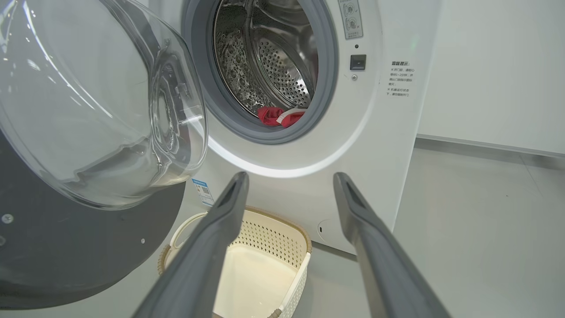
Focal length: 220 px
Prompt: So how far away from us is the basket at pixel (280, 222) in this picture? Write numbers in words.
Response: Nineteen inches

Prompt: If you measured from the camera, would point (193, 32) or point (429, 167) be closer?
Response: Point (193, 32)

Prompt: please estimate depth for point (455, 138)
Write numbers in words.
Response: Thirty-two inches

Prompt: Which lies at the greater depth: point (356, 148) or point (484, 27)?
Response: Point (484, 27)

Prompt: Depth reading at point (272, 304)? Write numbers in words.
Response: Eighteen inches

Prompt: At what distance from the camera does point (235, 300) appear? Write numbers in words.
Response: Eighteen inches

